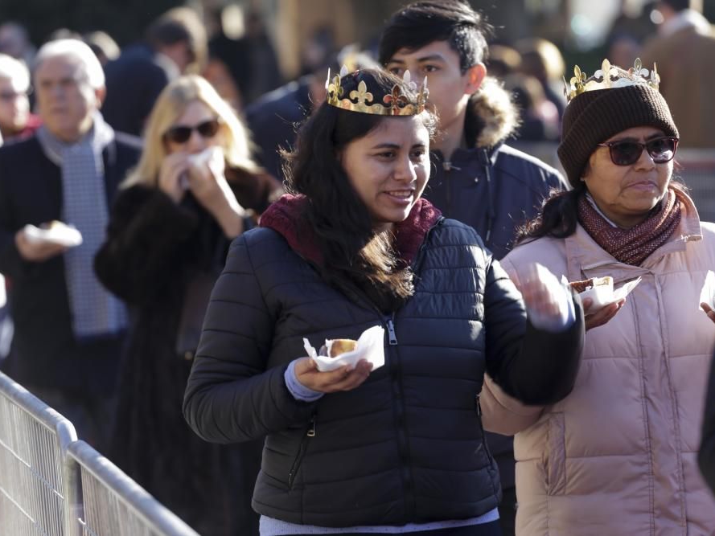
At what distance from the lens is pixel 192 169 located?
11.7m

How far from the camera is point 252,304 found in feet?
23.4

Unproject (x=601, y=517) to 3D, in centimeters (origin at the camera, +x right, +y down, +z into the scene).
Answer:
(61, 63, 740)

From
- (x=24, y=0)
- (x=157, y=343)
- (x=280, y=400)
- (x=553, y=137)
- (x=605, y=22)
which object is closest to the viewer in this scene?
(x=280, y=400)

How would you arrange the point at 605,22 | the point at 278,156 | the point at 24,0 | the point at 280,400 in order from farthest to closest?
the point at 605,22 → the point at 24,0 → the point at 278,156 → the point at 280,400

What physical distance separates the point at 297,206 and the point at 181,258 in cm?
451

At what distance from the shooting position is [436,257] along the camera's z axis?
290 inches

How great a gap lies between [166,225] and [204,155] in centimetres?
32

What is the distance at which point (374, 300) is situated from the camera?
710 centimetres

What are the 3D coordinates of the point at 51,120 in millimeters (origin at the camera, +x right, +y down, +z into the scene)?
(-1441, -694, 13935)

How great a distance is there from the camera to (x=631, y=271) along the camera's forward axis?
7.65 meters

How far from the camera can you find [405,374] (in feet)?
22.9

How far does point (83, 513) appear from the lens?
21.3ft

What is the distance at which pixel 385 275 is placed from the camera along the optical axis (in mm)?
7078

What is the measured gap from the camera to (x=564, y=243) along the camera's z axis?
25.9ft

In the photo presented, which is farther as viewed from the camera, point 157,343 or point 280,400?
point 157,343

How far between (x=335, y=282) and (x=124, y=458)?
17.7 ft

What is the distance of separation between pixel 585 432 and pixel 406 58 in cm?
262

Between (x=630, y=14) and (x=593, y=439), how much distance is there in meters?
39.0

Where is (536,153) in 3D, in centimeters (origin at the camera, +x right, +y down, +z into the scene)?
(154, -99, 2537)

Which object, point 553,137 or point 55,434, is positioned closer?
point 55,434

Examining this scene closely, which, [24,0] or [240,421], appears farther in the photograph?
[24,0]

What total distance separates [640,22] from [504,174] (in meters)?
32.1
